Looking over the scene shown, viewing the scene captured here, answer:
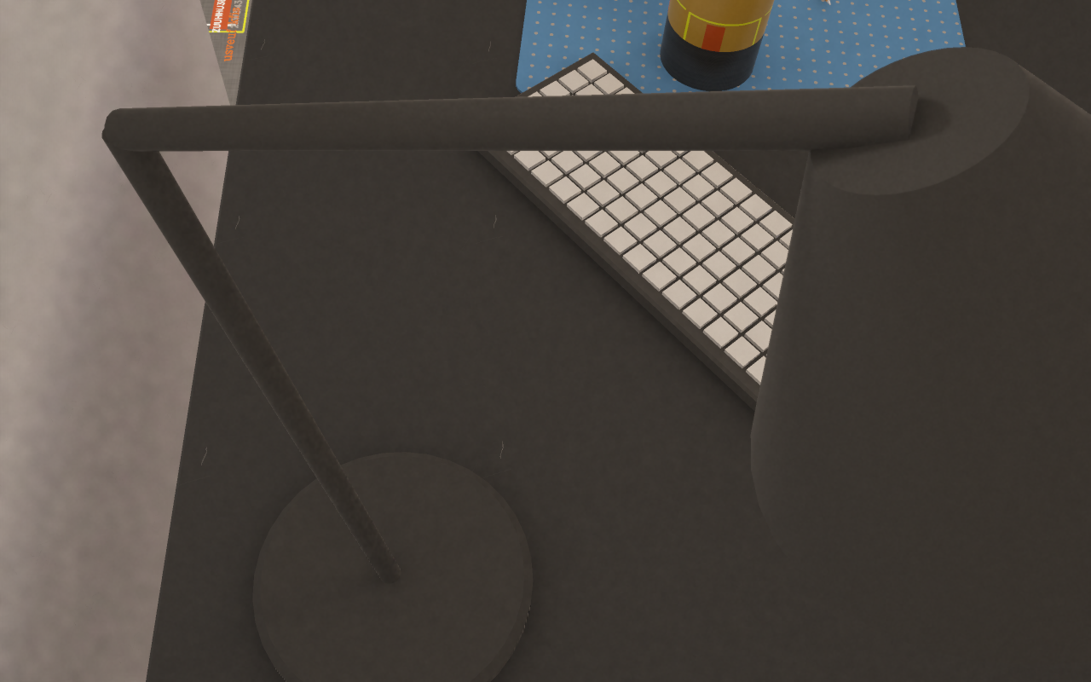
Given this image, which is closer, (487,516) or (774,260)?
(487,516)

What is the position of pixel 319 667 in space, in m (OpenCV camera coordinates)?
(-0.118, 0.170, 0.522)

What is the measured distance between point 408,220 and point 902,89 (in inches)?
21.40

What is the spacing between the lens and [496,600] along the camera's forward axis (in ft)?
1.791

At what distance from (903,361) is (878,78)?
0.189 feet

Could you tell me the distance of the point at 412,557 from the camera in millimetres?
556

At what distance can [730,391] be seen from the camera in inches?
25.39

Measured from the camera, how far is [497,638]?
0.535 meters

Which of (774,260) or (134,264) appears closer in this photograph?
(774,260)

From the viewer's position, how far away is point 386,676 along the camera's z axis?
0.522 metres

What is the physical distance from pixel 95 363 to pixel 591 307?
40.7 centimetres

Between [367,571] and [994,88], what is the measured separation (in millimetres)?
444

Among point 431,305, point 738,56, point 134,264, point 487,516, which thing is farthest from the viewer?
point 134,264

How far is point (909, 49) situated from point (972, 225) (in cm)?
71.9

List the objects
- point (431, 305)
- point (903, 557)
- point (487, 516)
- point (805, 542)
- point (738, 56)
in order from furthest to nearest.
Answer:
point (738, 56) > point (431, 305) > point (487, 516) > point (805, 542) > point (903, 557)

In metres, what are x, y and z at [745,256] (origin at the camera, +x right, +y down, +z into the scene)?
(0.135, -0.057, 0.680)

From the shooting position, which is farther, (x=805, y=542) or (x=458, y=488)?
(x=458, y=488)

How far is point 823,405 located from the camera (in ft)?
0.699

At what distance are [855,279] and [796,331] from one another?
27 millimetres

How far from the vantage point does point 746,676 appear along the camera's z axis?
1.804 feet

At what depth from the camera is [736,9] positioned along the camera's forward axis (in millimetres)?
719

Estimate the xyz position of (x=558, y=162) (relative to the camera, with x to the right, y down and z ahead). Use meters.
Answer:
(0.009, -0.127, 0.715)

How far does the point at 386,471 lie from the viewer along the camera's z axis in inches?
22.94
